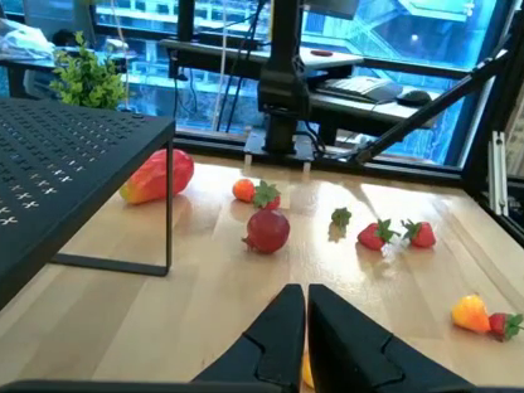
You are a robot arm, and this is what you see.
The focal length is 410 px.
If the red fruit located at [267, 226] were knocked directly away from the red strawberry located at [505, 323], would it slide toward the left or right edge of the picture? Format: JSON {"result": "left"}
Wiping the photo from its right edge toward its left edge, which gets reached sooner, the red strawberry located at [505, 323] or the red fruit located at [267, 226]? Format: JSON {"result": "the red strawberry"}
